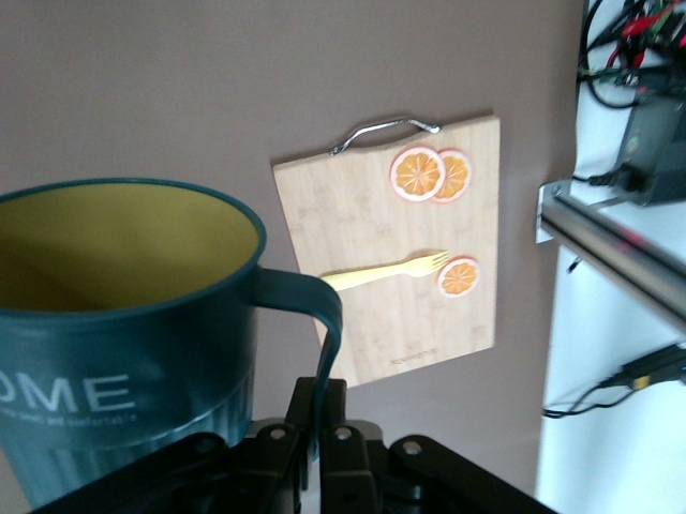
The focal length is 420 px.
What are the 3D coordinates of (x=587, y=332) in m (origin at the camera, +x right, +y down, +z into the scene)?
(0.390, 0.114, 0.665)

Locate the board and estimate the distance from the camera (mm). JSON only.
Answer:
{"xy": [364, 321], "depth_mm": 527}

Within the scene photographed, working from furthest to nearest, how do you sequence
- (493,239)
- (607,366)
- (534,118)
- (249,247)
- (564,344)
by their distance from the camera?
(607,366) > (564,344) > (493,239) > (534,118) > (249,247)

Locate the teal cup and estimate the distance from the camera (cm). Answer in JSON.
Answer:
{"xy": [118, 321], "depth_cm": 10.1}

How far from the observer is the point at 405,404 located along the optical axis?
65.3 centimetres

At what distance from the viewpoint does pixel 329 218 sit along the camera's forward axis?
443 mm

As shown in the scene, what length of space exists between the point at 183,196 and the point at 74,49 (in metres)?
0.278

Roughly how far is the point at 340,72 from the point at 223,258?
0.291 m

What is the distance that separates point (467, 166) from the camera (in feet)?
1.445

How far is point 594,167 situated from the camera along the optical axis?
1.645 feet

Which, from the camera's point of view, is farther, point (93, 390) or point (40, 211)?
point (40, 211)

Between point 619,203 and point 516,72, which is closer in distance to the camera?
point 516,72

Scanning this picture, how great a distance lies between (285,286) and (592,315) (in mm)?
659

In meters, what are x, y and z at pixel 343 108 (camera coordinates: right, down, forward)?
(-0.003, -0.149, 0.403)

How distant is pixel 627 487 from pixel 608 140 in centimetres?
91.3

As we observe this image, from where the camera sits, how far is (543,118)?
0.450 meters

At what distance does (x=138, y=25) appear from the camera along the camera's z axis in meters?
0.337

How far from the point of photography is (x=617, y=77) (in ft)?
1.407

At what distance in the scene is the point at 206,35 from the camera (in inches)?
13.80
